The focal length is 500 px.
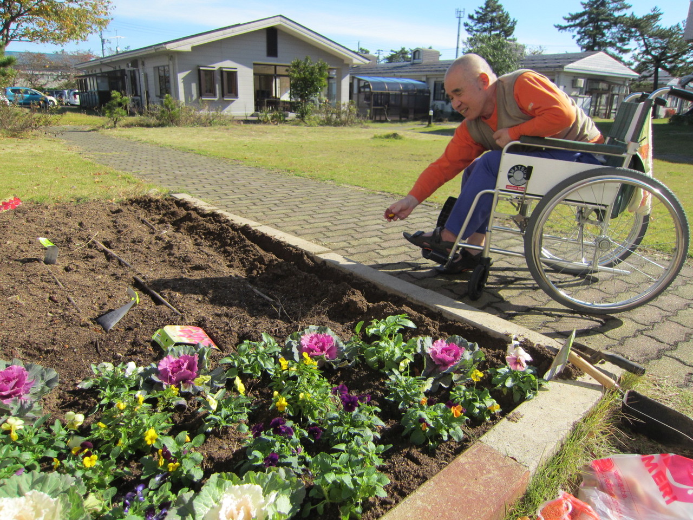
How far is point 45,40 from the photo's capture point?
2398 cm

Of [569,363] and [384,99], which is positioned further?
[384,99]

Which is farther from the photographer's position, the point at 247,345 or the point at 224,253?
the point at 224,253

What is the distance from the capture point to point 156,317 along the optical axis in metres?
2.52

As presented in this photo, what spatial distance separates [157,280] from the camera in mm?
3045

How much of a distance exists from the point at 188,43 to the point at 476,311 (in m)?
23.0

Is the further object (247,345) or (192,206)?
(192,206)

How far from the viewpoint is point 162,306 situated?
264 centimetres

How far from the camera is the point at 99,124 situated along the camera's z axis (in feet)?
63.1

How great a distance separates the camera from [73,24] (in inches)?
930

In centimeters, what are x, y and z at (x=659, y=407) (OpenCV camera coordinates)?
(122, 57, 193)

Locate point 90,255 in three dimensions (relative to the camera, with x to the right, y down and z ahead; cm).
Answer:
(-174, -3, 338)

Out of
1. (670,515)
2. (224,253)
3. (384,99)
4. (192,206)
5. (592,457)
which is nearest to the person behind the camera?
(670,515)

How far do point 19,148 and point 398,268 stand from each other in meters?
10.6

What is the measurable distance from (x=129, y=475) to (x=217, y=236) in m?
2.66

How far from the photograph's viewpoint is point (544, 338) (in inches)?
92.4

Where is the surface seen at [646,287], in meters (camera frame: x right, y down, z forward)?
(2.06, 0.19, 3.42)

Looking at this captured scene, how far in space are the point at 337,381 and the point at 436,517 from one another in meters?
0.83

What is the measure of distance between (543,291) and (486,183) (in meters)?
0.74

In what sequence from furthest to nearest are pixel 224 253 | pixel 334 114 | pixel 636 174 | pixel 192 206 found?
pixel 334 114 > pixel 192 206 > pixel 224 253 > pixel 636 174

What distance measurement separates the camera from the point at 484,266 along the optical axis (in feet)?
9.78

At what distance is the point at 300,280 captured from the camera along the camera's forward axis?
306cm

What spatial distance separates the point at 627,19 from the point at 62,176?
179 feet
